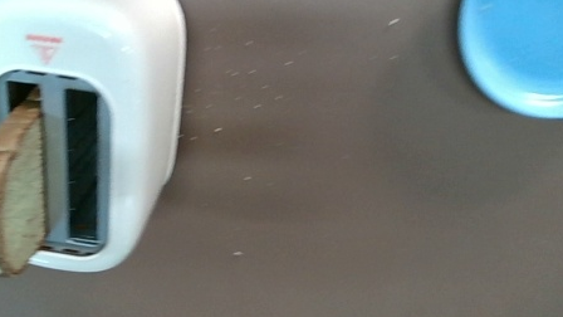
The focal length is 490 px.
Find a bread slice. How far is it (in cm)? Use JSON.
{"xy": [8, 204], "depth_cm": 31.0}
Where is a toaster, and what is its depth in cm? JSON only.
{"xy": [94, 38], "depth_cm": 31.5}
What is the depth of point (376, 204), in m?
0.532
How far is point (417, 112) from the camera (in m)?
0.485
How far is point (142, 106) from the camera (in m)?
0.342
